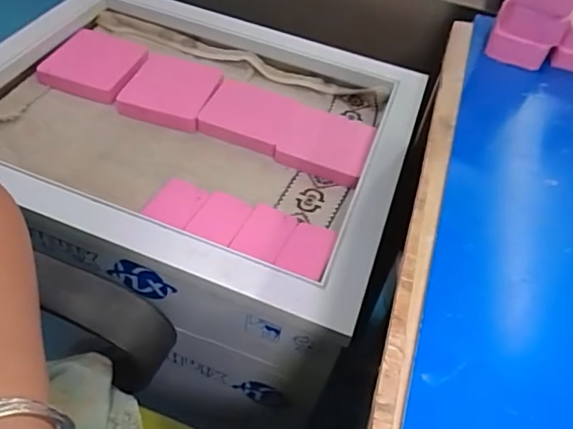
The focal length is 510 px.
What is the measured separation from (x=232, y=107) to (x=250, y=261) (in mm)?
232

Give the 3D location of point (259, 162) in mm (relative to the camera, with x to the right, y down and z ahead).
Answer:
(-31, -61, 594)

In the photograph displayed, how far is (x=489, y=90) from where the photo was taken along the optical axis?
41.1 cm

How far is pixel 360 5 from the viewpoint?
2.546 ft

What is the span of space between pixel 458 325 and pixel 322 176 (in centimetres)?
34.4

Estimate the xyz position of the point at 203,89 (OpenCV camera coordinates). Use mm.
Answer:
(-102, -155, 619)

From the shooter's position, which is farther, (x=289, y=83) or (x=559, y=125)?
(x=289, y=83)

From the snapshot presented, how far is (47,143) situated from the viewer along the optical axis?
56.5cm

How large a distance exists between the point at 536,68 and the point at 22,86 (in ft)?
1.832

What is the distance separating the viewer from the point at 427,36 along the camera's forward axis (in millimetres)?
780

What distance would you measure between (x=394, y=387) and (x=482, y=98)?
0.848ft

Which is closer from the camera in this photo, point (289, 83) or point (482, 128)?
point (482, 128)

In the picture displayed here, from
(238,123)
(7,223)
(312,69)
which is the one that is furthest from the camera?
(312,69)

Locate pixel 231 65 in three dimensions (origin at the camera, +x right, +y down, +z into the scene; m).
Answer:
(-0.077, -0.209, 0.701)

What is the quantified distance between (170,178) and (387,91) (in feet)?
0.991

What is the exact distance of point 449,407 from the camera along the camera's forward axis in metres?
0.235

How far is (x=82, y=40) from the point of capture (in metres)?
0.657

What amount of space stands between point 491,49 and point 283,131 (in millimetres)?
243

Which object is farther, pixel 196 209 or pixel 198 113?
pixel 198 113

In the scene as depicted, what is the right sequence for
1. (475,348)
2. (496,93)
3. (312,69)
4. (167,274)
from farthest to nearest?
(312,69) > (167,274) > (496,93) > (475,348)

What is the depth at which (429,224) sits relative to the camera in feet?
0.999

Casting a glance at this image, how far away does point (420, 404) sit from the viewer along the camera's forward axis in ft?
0.768

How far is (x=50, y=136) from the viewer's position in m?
0.573
